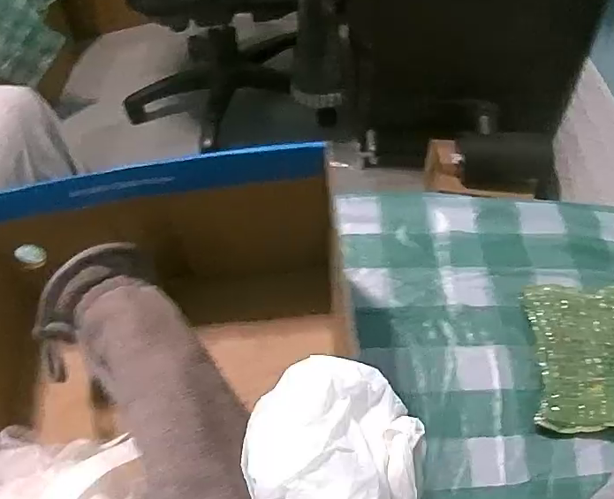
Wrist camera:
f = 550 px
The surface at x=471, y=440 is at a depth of 0.29 metres.
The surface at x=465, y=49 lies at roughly 1.04 metres from the camera.
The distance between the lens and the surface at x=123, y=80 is 1.67 metres.
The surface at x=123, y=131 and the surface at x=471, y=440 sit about 1.45 metres from each other.
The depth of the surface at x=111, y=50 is 1.80 metres.
